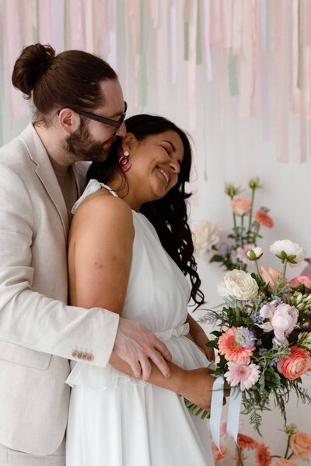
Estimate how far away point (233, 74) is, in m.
3.340
